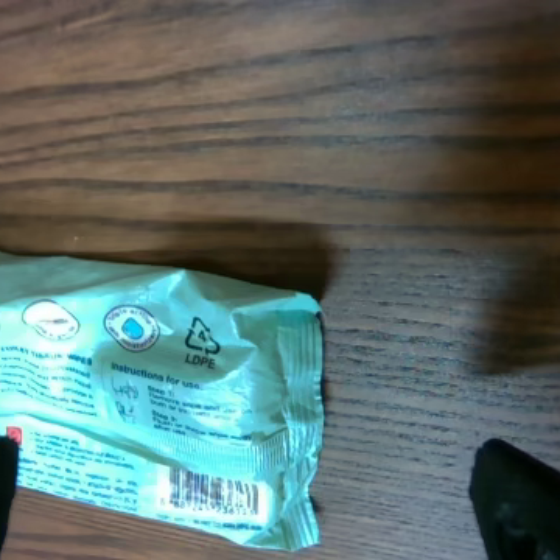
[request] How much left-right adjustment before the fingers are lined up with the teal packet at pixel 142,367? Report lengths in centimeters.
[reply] Laterally, the teal packet at pixel 142,367 lies away from the gripper tips by 2.4 cm left.
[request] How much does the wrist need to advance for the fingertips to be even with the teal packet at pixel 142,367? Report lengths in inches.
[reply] The forward distance from the fingertips along the gripper's axis to the teal packet at pixel 142,367 is 0.9 in.
